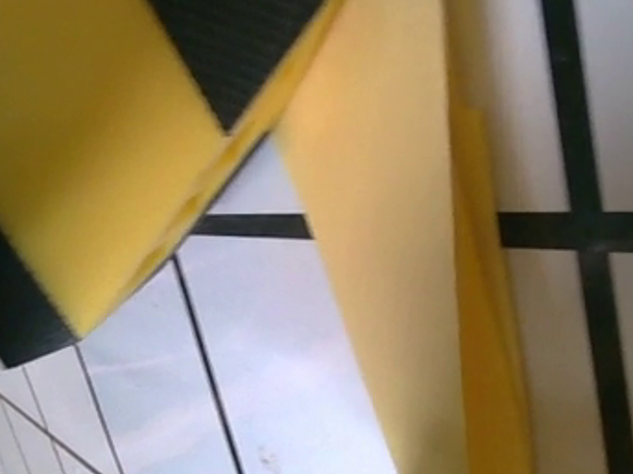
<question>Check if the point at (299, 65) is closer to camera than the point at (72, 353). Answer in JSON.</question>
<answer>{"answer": true}</answer>
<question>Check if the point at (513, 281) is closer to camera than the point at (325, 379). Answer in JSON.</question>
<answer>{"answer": true}</answer>
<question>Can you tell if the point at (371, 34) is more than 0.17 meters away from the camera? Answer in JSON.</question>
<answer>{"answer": false}</answer>
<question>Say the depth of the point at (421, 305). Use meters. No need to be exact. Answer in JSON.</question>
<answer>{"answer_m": 0.09}</answer>
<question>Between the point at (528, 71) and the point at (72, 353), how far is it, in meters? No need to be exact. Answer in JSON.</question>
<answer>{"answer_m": 0.21}</answer>
